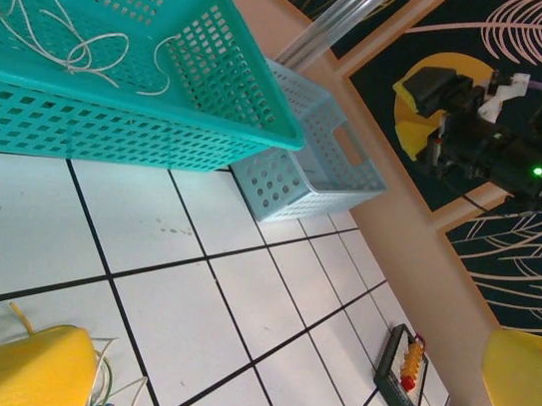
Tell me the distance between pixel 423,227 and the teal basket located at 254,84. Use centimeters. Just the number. 43.4
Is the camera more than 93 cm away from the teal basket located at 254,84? no
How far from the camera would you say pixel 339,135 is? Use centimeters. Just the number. 68.5
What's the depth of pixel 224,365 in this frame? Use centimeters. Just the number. 31.1
